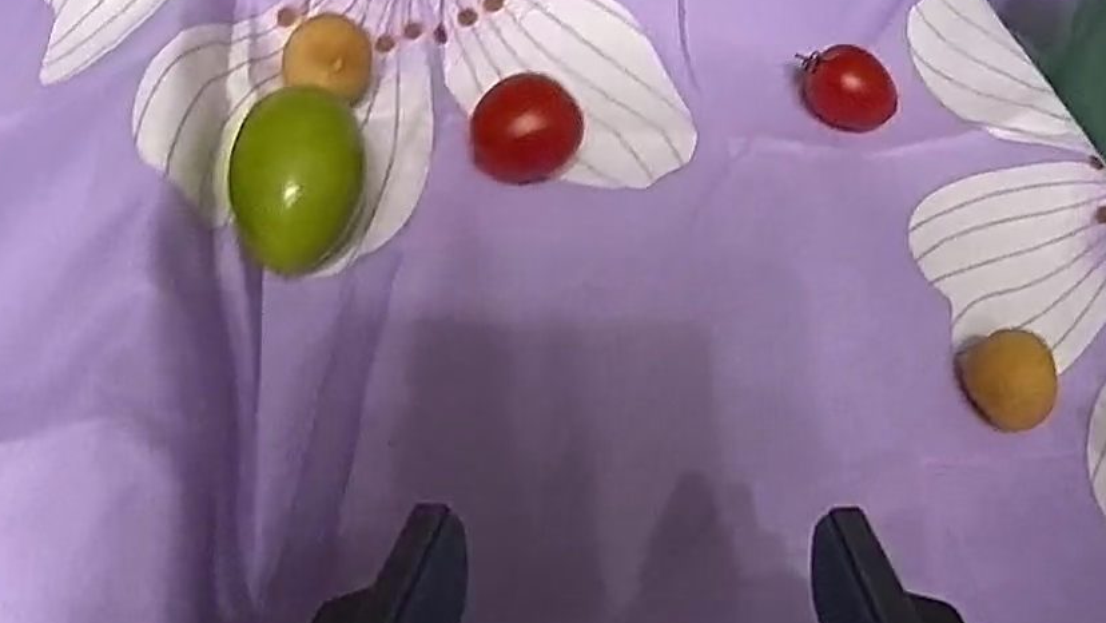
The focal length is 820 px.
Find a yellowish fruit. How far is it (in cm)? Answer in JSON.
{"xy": [1006, 370], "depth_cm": 20.2}
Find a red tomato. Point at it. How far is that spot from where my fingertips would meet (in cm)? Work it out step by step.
Where the fingertips would meet: at (648, 533), depth ≈ 13.1 cm
Red tomato: at (524, 130), depth ≈ 20.0 cm
Ahead = object depth − fingertip depth = 20.0 − 13.1 = 6.9 cm
Right of the fingertips ≈ -3.1 cm
Down from the fingertips ≈ -8.2 cm
Distance = √(ahead² + right² + down²) = √(6.9² + (-3.1)² + (-8.2)²) = 11.2 cm
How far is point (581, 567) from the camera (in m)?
0.162
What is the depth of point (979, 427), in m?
0.210
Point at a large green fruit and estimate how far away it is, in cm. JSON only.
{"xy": [301, 147], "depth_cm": 16.4}
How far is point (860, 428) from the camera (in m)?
0.200
